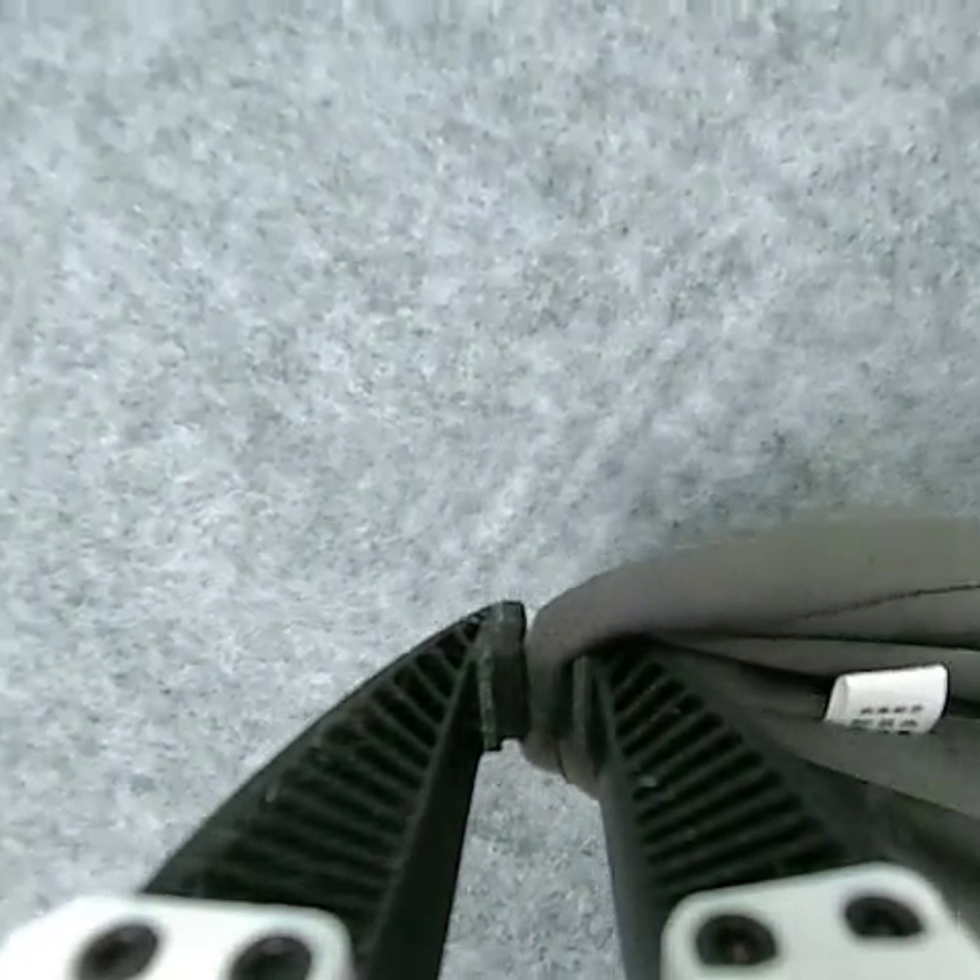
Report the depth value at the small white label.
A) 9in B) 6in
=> B
